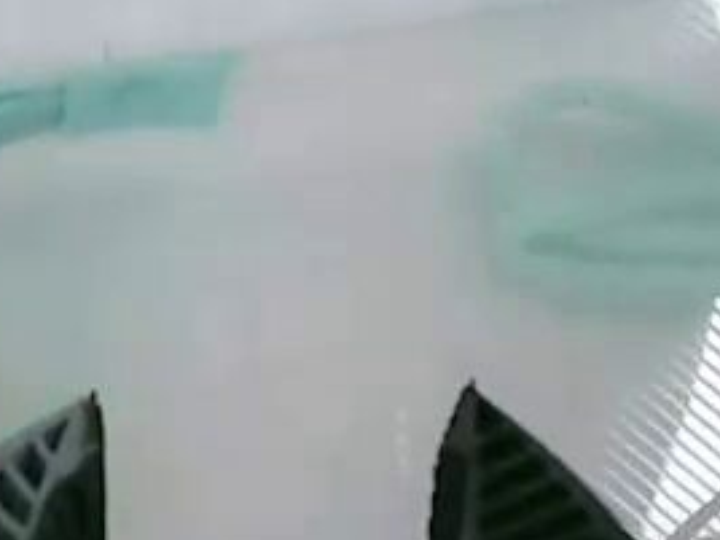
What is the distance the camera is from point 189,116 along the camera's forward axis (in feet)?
0.60

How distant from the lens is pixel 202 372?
6.88 inches

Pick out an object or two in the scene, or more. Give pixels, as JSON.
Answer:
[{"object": "pale teal looped cord", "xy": [659, 200]}]

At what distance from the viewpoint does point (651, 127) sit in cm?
19.6

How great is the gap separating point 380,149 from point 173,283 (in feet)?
0.12

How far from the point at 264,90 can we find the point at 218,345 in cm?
4.0

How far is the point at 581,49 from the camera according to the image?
196 millimetres

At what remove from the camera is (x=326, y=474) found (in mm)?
174

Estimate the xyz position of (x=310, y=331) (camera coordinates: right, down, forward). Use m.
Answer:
(-0.007, 0.009, 0.178)

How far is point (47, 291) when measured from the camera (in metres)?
0.17

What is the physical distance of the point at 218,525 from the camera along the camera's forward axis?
0.17 metres

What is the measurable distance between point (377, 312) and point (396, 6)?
49 mm

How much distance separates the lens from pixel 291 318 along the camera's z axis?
0.18 m

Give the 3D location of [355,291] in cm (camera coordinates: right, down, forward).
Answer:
(-0.1, 0.3, 18.1)

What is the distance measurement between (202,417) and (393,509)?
1.16 inches
